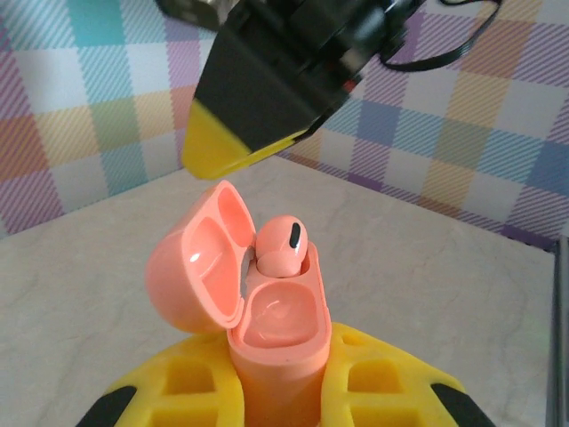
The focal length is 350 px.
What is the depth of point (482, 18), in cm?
59.7
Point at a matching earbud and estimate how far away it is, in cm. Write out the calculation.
Pixel: (281, 246)
Edge pixels: (255, 246), (307, 246)
Apparent span = 307 − 255 = 52 px
True span ≈ 1.5 cm
Distance from the camera = focal length × true span / apparent span = 350 × 1.5 / 52 = 10.1 cm
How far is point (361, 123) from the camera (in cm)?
79.7
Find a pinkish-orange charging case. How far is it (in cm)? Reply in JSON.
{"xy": [277, 325], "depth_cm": 7.5}
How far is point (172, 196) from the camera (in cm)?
67.3
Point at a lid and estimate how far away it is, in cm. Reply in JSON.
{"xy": [192, 273], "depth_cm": 5.9}
